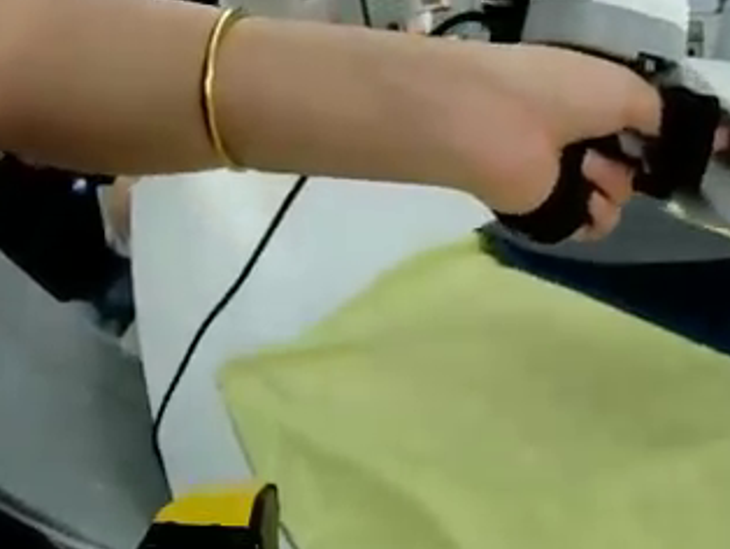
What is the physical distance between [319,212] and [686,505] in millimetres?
486

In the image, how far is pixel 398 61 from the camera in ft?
0.47

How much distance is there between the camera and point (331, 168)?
16.3 cm

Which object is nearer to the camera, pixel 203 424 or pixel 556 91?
pixel 556 91

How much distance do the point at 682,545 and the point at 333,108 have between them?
0.694 ft

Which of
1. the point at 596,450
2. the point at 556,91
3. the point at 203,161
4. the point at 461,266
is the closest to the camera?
the point at 556,91

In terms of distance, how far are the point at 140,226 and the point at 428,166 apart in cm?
76.0

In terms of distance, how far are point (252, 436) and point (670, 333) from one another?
26.5 cm

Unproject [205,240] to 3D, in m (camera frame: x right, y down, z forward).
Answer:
(-0.209, -0.041, 0.618)

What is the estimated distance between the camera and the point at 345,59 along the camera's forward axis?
14.5 centimetres

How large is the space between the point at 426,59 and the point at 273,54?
50 millimetres

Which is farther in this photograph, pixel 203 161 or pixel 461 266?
pixel 461 266

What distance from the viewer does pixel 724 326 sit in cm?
23.2

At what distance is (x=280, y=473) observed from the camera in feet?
0.86

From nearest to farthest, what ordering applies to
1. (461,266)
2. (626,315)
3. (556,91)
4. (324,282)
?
(556,91) < (626,315) < (461,266) < (324,282)

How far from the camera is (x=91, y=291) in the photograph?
1.37 meters

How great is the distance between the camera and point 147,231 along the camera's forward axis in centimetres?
75.3

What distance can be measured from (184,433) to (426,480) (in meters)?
0.18

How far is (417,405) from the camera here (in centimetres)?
27.4

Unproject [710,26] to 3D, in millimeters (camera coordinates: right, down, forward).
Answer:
(1626, -1274, 1779)

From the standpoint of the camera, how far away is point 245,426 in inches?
12.00

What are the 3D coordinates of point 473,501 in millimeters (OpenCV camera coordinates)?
(45, 106, 210)
